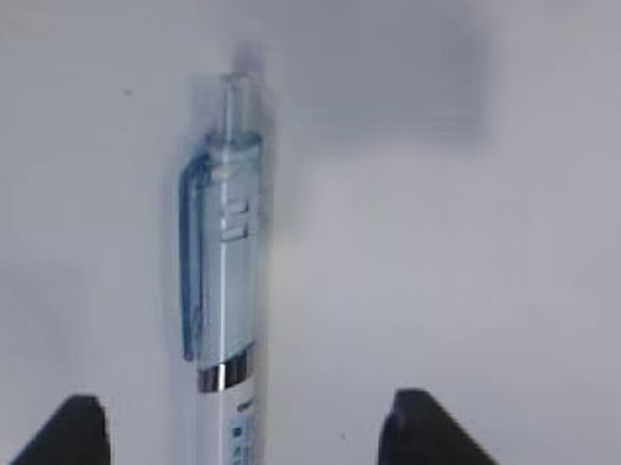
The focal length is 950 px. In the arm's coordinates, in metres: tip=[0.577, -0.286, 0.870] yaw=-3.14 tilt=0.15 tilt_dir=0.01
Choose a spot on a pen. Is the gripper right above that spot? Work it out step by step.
Pen: at (218, 190)
Going straight down, the gripper lands at: (286, 200)
Gap right in the picture ~ -0.012 m
Gap up in the picture ~ 0.005 m
Picture right, in the arm's axes = (cos(yaw), sin(yaw)) = (cos(-3.14), sin(-3.14)) = (-1.000, -0.002)
Picture up, in the arm's axes = (-sin(yaw), cos(yaw)) = (0.002, -1.000)
Move = gap right * picture right + gap up * picture up = -0.012 * (-1.000, -0.002) + 0.005 * (0.002, -1.000) = (0.012, -0.005) m
Goal = tip + move = (0.577, -0.286) + (0.012, -0.005) = (0.589, -0.291) m
Length of the move = sqrt(0.012**2 + (-0.005)**2) = 0.013 m
Lined up (within 0.02 m)? 0.013 < 0.02, so yes
